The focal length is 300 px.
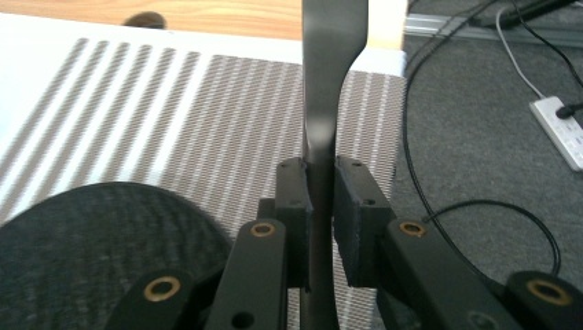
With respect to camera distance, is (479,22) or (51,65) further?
(479,22)

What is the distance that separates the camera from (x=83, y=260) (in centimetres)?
17.8

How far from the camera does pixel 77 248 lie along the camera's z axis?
7.08 inches

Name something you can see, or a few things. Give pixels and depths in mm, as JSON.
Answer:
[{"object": "flat dark utensil handle", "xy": [332, 62], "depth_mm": 99}]

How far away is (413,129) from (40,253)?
3.334ft

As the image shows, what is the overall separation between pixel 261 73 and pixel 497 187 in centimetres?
95.3

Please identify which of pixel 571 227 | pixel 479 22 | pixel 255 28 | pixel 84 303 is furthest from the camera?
pixel 479 22

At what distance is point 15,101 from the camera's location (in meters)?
0.252

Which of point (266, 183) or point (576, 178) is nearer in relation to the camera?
point (266, 183)

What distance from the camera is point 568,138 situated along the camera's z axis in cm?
91.5

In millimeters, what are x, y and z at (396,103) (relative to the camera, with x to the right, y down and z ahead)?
(73, -42, 206)

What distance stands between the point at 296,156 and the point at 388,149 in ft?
0.198

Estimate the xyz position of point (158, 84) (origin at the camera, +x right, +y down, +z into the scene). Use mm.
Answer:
(-107, -65, 241)

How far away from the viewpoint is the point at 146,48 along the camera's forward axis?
0.257m

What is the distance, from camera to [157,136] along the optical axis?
0.222 metres

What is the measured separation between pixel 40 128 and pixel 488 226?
3.373ft

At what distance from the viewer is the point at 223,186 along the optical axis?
7.89 inches

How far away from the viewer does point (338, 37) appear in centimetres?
9.9
